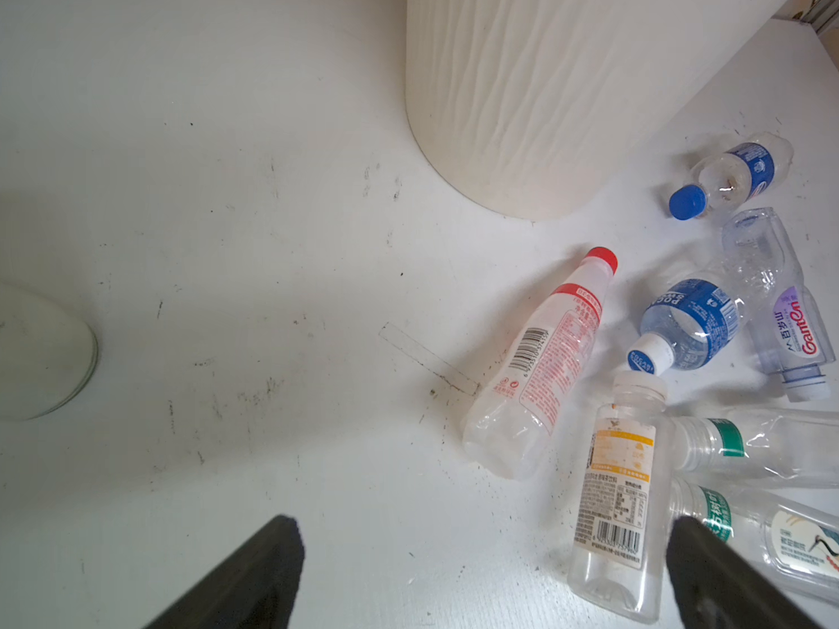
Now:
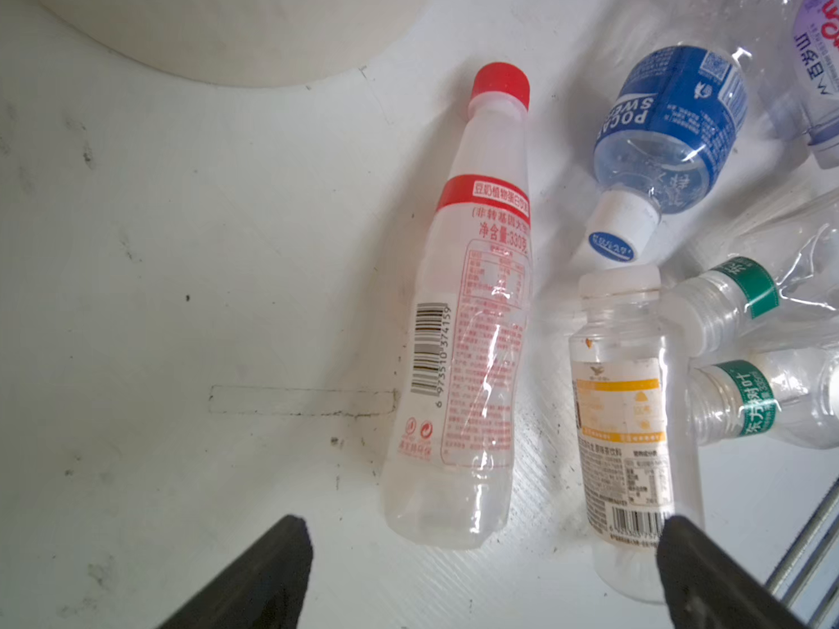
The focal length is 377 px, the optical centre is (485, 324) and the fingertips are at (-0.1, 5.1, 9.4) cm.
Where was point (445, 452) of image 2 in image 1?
[522, 398]
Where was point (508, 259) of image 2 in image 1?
[585, 329]
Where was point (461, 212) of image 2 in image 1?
[566, 297]
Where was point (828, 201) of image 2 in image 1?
[786, 409]
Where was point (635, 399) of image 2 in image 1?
[635, 447]
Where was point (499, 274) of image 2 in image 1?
[579, 332]
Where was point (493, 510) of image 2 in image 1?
[533, 453]
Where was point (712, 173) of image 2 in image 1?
[710, 348]
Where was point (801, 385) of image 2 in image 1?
[752, 519]
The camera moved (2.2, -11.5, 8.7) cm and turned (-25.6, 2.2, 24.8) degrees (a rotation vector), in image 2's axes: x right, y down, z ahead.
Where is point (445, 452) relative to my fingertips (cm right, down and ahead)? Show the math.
Match in image 1: (522, 398)
Lens distortion: small
Without the rotation = (522, 398) rotated by (25.6, -2.2, -24.8) degrees = (499, 212)
Disparity in y = 212 - 452 = -240 px
Pixels from centre = 212 - 324 = -112 px
Depth = (focal length * move down - pixels from centre * move ahead) / disparity = (377 * (-11.5) - (-112) * 8.7) / (-240) = (-4335.5 - (-974.4)) / (-240) = -3361.1 / (-240) = 14.0 cm
Right of the camera ≈ -1.5 cm
Down from the camera ≈ 4.4 cm
From the fingertips = (right, down, depth) - fingertips = (-1.5, 4.4, 14.0) - (-0.1, 5.1, 9.4) = (-1.4, -0.7, 4.6) cm
Between the fingers? no
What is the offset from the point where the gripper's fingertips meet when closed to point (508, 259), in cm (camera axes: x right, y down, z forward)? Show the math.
Match in image 1: (585, 329)
Lens distortion: small
Without the rotation = (585, 329) rotated by (25.6, -2.2, -24.8) degrees = (534, 109)
Disparity in y = 109 - 259 = -150 px
Pixels from centre = 109 - 324 = -215 px
Depth = (focal length * move down - pixels from centre * move ahead) / disparity = (377 * (-11.5) - (-215) * 8.7) / (-150) = (-4335.5 - (-1870.5)) / (-150) = -2465 / (-150) = 16.4 cm
Right of the camera ≈ 1.0 cm
Down from the camera ≈ -2.6 cm
From the fingertips = (right, down, depth) - fingertips = (1.0, -2.6, 16.4) - (-0.1, 5.1, 9.4) = (1.1, -7.7, 7.0) cm
Between the fingers? no
